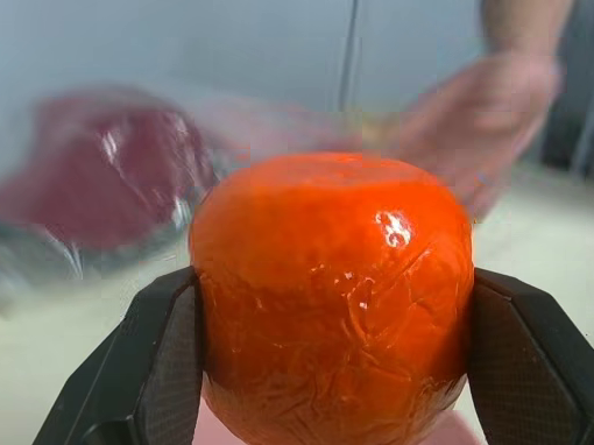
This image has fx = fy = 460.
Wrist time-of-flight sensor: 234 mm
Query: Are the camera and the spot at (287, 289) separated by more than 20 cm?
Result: No.
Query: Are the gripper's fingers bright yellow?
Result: No, they're dark.
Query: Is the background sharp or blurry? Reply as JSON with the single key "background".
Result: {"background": "blurry"}
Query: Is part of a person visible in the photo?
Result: Yes, a person's hand and forearm are visible.
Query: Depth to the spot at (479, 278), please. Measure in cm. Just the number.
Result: 8.9
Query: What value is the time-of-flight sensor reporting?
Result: The time-of-flight sensor is reporting 234 mm.
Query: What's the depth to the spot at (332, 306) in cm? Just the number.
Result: 7.5
